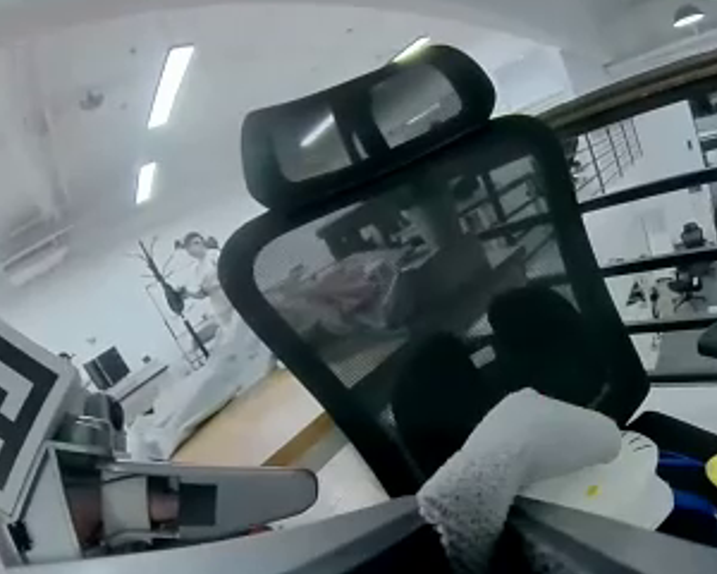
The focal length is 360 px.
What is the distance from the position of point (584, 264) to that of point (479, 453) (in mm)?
499

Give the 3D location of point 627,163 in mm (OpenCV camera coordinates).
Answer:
(3698, -1898, 4117)

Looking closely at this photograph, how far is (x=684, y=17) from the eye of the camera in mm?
2948

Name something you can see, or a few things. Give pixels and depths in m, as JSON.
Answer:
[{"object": "white cloth", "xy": [505, 465], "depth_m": 0.081}]

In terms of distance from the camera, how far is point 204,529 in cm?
15.7

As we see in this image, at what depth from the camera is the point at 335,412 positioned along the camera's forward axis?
45.4 cm

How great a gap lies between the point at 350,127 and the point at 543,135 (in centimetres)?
29.3

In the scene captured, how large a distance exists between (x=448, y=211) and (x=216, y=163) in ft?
16.357

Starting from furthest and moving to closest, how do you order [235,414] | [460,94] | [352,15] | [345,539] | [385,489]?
1. [352,15]
2. [235,414]
3. [460,94]
4. [385,489]
5. [345,539]

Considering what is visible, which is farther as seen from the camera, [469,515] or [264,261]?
[264,261]

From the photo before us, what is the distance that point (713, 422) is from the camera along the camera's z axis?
62.0 cm

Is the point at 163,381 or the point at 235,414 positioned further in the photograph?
the point at 163,381

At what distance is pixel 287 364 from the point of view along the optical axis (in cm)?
46.8

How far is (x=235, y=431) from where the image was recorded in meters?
0.578

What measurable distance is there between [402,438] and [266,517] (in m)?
0.302

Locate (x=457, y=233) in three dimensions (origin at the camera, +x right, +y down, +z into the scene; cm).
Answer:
(13.3, -7.6, 48.5)

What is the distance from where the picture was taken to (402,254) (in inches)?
19.06

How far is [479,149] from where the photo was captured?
0.496 meters
